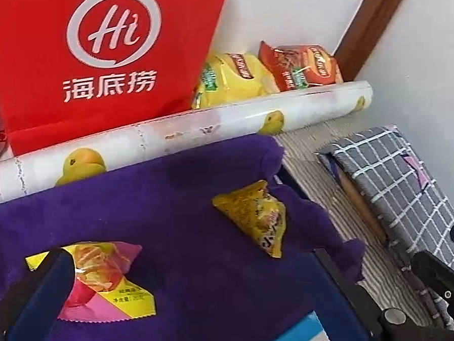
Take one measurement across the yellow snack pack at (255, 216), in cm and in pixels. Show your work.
Real size: about 4.7 cm
Edge pixels: (243, 231), (274, 197)
Size in pixels = sqrt((274 - 243)^2 + (231 - 197)^2) = 46 px
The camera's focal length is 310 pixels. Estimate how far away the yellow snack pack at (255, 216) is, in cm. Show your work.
Depth = focal length * real size / size in pixels = 310 * 4.7 / 46 = 31.7 cm
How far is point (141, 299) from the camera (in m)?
0.213
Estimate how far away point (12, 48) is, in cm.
21.0
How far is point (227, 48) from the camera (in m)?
0.491
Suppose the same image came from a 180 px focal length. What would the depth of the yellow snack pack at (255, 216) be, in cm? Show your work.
Depth = focal length * real size / size in pixels = 180 * 4.7 / 46 = 18.4 cm
